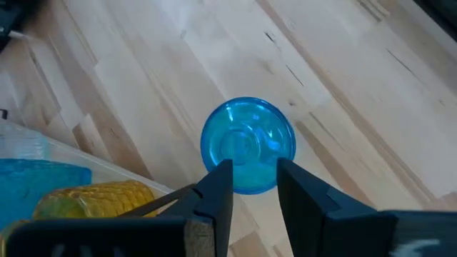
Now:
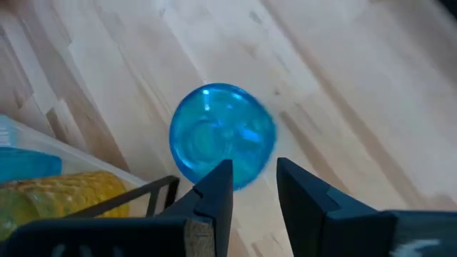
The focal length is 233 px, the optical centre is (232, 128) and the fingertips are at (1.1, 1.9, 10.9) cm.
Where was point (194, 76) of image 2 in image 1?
[215, 93]
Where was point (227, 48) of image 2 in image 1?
[243, 65]
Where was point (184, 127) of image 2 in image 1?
[217, 135]
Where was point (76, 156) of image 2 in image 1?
[106, 167]
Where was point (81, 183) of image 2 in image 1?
[116, 190]
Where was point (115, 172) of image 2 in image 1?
[143, 181]
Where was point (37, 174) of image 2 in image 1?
[72, 183]
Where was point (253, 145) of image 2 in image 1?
[279, 151]
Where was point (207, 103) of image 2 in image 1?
[234, 115]
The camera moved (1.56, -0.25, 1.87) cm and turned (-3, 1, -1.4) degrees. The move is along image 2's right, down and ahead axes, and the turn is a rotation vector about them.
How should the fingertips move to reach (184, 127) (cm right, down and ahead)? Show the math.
In image 1: (217, 135)
Lens distortion: small
Without the rotation = (217, 135) rotated by (3, -1, 1.4) degrees = (213, 122)
Shift in x = 213 - 184 = 29 px
Pixels from centre = 213 - 232 = -19 px
Depth = (focal length · move right - pixels from centre · move ahead) / shift = (233 · 1.56 - (-19) · 1.87) / 29 = (363.48 - (-35.53)) / 29 = 399.01 / 29 = 13.8 cm
Right of the camera = (x - centre x) · depth / focal length = (184 - 232) · 13.8 / 233 = -2.8 cm
Down from the camera = (y - centre y) · depth / focal length = (127 - 128) · 13.8 / 233 = -0.1 cm
From the fingertips = (right, down, depth) - fingertips = (-2.8, -0.1, 13.8) - (1.1, 1.9, 10.9) = (-3.9, -2.0, 2.9) cm
Is that point where the fingertips would close? no
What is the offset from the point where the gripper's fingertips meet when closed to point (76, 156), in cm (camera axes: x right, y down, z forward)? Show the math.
In image 1: (106, 167)
Lens distortion: small
Without the rotation = (106, 167) rotated by (3, -1, 1.4) degrees = (101, 152)
Shift in x = 101 - 76 = 25 px
Pixels from centre = 101 - 232 = -131 px
Depth = (focal length · move right - pixels from centre · move ahead) / shift = (233 · 1.56 - (-131) · 1.87) / 25 = (363.48 - (-244.97)) / 25 = 608.45 / 25 = 24.3 cm
Right of the camera ≈ -16.5 cm
Down from the camera ≈ 3.0 cm
From the fingertips = (right, down, depth) - fingertips = (-16.5, 3.0, 24.3) - (1.1, 1.9, 10.9) = (-17.6, 1.1, 13.4) cm
Is that point where the fingertips would close? no
